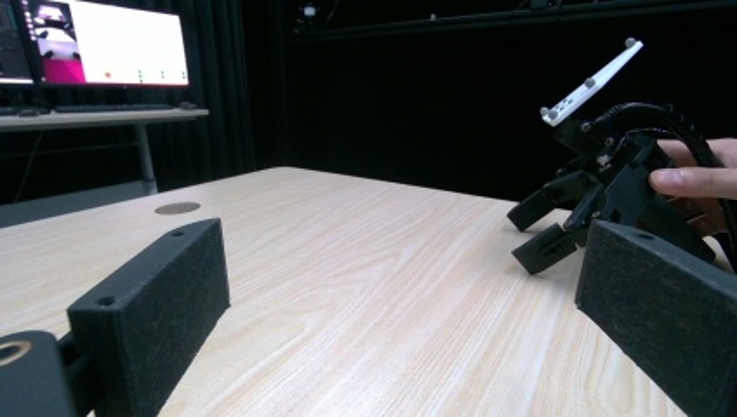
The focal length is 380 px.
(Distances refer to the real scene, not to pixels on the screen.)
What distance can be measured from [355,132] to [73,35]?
4.153 ft

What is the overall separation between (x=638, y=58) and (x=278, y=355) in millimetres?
1138

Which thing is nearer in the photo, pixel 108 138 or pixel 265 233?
pixel 265 233

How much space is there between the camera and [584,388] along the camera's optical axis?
0.591ft

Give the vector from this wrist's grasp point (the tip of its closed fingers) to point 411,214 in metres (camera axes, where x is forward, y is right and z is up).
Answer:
(0.314, 0.038, 0.001)

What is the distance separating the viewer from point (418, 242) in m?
0.352

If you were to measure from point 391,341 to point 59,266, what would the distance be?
277mm

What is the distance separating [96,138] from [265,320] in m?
2.114

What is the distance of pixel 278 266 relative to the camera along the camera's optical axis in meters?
0.304

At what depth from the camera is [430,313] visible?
9.51 inches

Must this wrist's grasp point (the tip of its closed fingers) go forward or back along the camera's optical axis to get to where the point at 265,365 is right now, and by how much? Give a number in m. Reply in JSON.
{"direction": "forward", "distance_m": 0.082}

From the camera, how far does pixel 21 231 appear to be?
0.375 m

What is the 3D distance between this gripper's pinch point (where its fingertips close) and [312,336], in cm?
13.2

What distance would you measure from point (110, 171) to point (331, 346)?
219.1cm

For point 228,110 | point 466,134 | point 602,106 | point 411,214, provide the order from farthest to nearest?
1. point 228,110
2. point 466,134
3. point 602,106
4. point 411,214

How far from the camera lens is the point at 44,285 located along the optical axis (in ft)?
0.896

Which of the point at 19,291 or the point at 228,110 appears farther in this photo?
the point at 228,110

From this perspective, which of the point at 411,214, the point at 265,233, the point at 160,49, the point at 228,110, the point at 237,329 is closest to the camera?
the point at 237,329

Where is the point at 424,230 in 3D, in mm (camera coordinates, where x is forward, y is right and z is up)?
(381, 57, -22)

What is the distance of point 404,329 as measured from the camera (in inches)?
8.88

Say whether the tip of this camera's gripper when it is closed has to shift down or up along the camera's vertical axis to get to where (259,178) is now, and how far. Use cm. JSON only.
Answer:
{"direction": "up", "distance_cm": 5.6}

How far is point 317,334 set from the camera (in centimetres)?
22.0

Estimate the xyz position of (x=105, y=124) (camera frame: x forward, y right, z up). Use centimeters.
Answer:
(143.2, -100.8, 32.4)

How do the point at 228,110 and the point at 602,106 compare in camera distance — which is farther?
the point at 228,110

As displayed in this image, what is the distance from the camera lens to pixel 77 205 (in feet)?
5.720

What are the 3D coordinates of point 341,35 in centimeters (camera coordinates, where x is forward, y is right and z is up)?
(143.5, -10.3, 66.1)

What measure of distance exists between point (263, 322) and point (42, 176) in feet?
6.885
